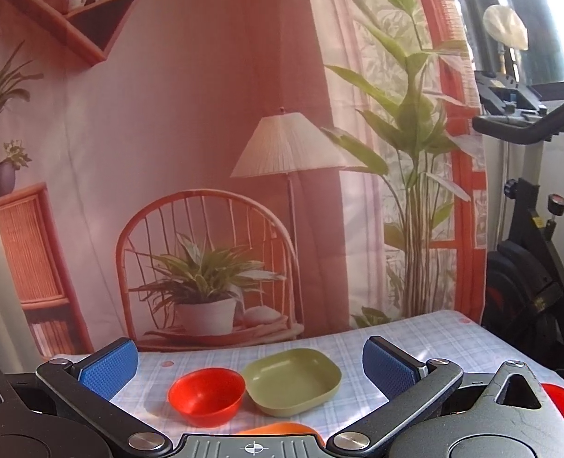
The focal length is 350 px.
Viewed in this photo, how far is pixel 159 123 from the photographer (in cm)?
68.3

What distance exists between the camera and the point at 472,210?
0.779 m

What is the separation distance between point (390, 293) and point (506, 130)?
1.543ft

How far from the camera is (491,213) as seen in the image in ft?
3.649

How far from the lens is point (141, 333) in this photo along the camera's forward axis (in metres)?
0.782

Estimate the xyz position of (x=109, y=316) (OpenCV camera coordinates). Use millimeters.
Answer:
(-425, 212, 765)

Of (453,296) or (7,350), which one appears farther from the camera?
(7,350)

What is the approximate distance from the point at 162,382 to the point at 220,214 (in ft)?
1.200

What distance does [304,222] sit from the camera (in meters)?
0.757

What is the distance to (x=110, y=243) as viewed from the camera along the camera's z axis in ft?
2.385

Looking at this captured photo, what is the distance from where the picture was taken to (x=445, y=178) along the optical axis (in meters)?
0.759

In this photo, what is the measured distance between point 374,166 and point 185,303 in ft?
1.733

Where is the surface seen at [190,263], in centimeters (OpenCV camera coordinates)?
(-20.4, 7.6, 75.2)

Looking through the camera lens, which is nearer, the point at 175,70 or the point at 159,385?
the point at 159,385

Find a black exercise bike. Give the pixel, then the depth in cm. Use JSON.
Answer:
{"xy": [536, 259], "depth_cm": 72.3}

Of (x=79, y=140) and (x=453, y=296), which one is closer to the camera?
(x=79, y=140)

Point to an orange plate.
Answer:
[280, 428]

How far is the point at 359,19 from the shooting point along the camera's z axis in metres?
0.668

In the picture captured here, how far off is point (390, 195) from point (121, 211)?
604mm
